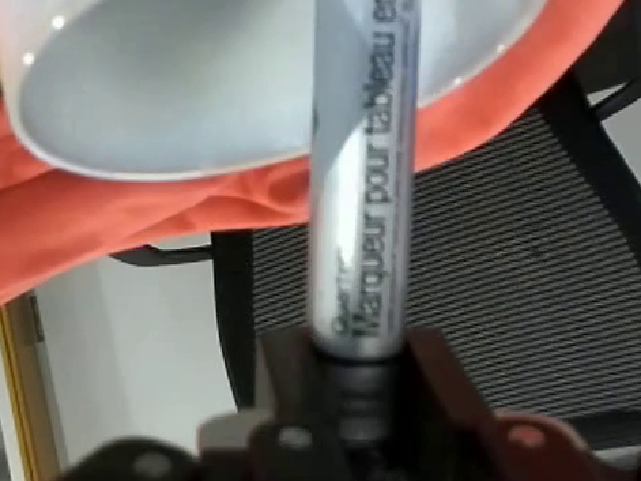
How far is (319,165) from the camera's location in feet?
0.51

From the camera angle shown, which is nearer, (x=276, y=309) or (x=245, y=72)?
(x=245, y=72)

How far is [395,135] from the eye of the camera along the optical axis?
0.15 m

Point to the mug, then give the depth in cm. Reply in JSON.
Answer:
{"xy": [207, 22], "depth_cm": 19.4}

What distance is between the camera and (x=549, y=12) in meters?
0.39

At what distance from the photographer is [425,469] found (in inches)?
5.80

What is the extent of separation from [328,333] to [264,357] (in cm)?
1.1

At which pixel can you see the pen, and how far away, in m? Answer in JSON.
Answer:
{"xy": [368, 145], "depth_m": 0.150}

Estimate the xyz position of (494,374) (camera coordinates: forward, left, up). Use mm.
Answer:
(1036, -171, -135)

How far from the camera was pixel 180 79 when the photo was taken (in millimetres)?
196

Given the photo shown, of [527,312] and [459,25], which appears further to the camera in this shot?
[527,312]

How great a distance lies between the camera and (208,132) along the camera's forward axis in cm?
20.5

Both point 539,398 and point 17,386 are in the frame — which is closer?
point 539,398

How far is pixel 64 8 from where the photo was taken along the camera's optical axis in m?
0.13

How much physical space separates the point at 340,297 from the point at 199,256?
98.2 centimetres

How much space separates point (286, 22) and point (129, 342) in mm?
2544

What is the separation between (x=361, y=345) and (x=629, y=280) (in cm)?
87.0

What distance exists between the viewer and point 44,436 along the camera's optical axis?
8.184ft

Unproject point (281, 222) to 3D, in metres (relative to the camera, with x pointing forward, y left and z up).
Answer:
(0.508, 0.021, 0.009)
